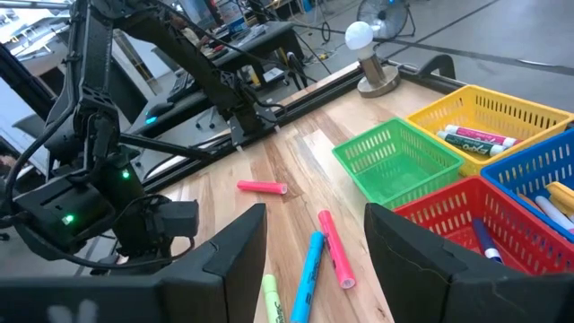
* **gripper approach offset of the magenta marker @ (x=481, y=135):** 28.3 centimeters
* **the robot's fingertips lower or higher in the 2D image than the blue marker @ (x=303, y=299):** higher
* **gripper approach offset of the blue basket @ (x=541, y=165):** 18.3 centimeters
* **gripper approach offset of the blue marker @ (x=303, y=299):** 14.8 centimeters
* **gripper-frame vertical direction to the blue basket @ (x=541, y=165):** down
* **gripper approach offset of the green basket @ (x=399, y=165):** 31.8 centimeters
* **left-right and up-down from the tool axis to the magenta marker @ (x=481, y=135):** 25.0 centimeters right / 4.6 centimeters down
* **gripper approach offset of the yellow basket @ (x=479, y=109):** 32.9 centimeters
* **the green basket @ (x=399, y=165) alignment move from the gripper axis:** 15.9 centimeters right / 10.4 centimeters down
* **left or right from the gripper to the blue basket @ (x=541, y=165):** right
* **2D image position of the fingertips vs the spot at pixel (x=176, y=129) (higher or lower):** lower
